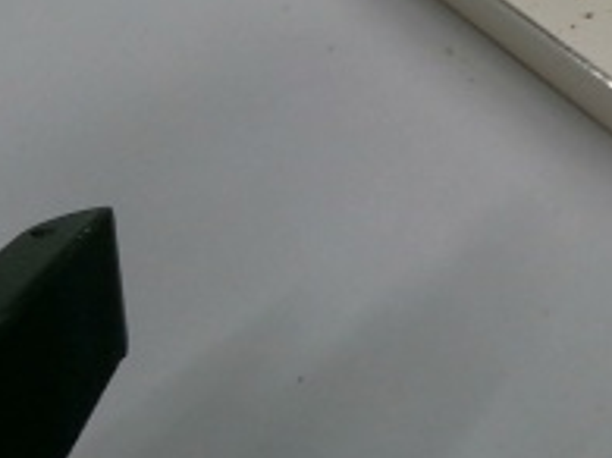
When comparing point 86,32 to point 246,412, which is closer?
point 246,412

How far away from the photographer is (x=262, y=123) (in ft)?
0.522

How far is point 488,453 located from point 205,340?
5.6 cm

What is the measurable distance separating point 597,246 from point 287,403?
0.242 feet

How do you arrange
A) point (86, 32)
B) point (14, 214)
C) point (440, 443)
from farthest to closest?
1. point (86, 32)
2. point (14, 214)
3. point (440, 443)

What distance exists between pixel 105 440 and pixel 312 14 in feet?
0.376

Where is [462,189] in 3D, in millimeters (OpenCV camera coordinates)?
(35, -9, 151)

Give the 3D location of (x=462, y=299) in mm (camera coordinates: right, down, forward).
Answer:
(32, 14, 137)

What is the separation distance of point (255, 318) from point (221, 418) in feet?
0.066

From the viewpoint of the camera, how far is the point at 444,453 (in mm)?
123

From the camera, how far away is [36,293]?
7.3cm

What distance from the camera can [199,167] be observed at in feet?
0.501

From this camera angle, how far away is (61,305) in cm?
7.8

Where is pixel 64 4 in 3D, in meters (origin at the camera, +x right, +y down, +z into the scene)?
(-0.063, -0.059, 0.178)

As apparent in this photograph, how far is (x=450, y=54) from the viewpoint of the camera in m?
0.171

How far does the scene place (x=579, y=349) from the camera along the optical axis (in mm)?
132

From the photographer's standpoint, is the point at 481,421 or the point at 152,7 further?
the point at 152,7

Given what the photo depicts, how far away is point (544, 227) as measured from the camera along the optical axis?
0.146m

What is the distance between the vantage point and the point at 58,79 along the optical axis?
165 millimetres

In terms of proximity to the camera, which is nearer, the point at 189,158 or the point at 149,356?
the point at 149,356

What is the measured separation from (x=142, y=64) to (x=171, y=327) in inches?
2.76

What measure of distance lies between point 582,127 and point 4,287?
13.4 cm

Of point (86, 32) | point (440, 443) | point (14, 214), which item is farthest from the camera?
point (86, 32)
